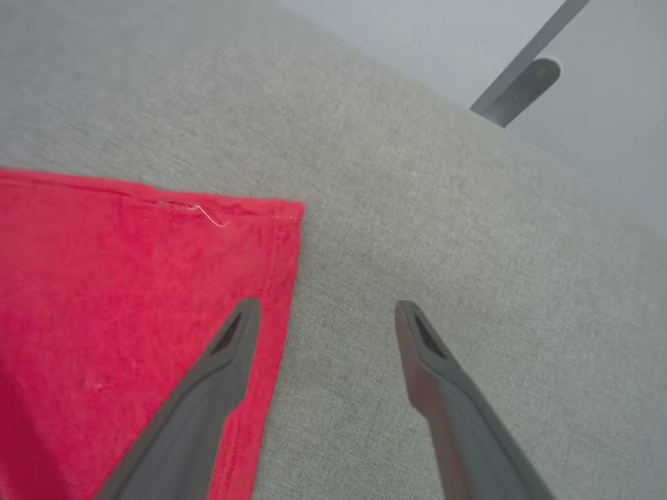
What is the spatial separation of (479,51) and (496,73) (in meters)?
0.037

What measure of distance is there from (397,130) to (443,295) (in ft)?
0.398

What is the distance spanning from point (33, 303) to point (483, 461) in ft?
0.659

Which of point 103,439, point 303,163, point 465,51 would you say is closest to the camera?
point 103,439

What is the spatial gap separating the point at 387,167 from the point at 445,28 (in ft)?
0.886

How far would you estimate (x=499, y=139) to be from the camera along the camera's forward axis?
0.276 metres

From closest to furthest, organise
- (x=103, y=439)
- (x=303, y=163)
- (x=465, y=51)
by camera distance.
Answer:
1. (x=103, y=439)
2. (x=303, y=163)
3. (x=465, y=51)

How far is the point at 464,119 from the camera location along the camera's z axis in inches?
10.68

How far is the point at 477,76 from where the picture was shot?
439mm

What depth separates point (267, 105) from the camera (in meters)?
0.227

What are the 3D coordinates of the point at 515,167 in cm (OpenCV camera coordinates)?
(14.2, -6.5, 27.2)

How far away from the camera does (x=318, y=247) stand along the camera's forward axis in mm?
210

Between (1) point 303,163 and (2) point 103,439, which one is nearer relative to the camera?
(2) point 103,439

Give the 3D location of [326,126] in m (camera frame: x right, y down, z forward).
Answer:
(-0.005, -0.085, 0.235)

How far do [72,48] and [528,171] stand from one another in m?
0.333

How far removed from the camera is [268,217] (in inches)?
7.97

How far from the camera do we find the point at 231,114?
0.219 metres

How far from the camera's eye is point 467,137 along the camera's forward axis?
0.875ft

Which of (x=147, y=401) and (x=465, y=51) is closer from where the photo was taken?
(x=147, y=401)

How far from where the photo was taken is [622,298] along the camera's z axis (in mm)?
271

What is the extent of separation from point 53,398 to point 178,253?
0.291 ft

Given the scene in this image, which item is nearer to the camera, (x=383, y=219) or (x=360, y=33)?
(x=383, y=219)

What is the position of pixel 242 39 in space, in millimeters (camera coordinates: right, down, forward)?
(-64, -149, 238)
